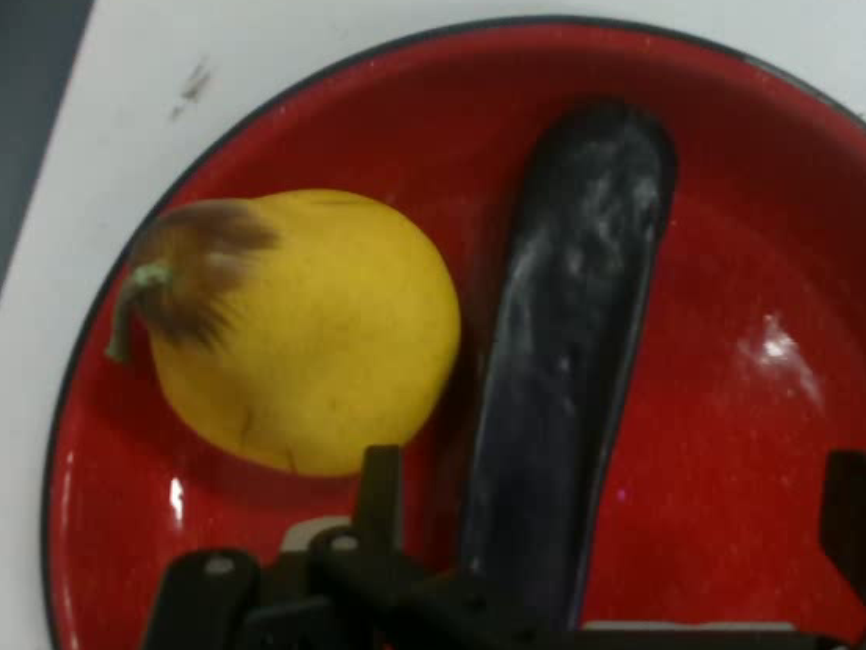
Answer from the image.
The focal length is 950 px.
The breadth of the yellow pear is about 3.2 inches.
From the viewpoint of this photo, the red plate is 10.3 inches away.
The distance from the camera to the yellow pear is 8.4 inches.
